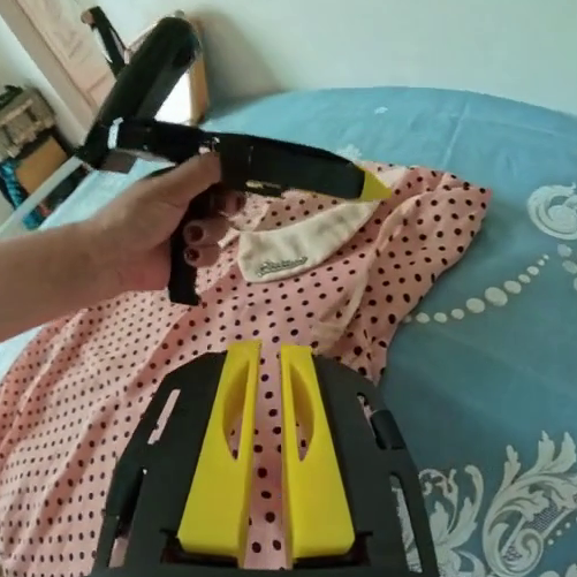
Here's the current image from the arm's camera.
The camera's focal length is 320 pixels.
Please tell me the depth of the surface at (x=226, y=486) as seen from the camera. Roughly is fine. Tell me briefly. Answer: 61 mm, roughly.
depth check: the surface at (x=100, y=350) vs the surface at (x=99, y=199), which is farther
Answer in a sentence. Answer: It would be the surface at (x=99, y=199).
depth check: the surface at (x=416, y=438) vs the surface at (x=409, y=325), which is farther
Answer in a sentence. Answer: The surface at (x=409, y=325) is deeper.
